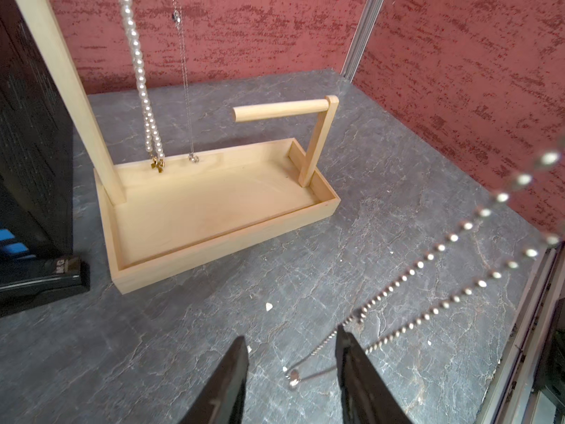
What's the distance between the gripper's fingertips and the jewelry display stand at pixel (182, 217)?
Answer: About 28.0 cm.
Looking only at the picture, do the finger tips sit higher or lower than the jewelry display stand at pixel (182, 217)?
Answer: Lower.
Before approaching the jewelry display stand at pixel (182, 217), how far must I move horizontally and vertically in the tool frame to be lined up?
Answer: Left by 15.3 cm, down by 6.7 cm.
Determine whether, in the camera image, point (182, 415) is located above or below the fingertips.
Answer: Below.
